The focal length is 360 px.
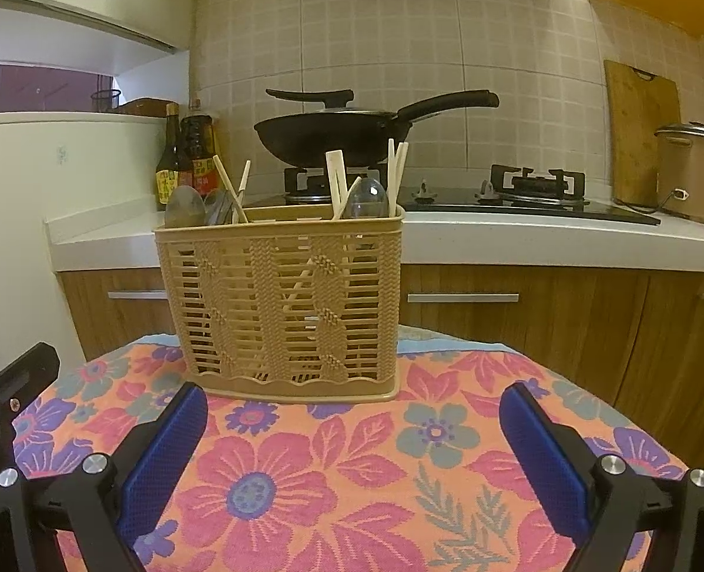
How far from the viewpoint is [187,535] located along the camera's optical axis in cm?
15.5

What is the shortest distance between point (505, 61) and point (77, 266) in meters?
1.12

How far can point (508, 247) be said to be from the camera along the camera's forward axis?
0.40 m

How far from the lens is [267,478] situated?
0.667ft

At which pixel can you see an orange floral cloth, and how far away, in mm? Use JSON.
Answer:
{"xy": [358, 495], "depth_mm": 191}

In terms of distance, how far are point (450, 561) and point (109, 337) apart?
0.64 m

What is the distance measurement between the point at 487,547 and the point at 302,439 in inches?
5.74

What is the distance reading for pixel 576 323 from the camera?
435 millimetres

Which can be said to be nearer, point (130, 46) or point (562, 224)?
point (562, 224)

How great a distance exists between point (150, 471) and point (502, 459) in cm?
21.4

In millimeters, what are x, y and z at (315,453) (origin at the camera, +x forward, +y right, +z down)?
(226, -25, 113)

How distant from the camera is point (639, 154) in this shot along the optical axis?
0.78 m

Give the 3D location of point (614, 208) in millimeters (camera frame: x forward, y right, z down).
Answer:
(536, 493, -148)

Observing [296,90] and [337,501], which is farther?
[296,90]

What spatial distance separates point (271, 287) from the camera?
0.808 feet

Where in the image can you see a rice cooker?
(696,172)

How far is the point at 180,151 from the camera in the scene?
2.571 ft

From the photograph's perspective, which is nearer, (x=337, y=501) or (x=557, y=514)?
(x=557, y=514)

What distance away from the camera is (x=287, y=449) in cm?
22.9
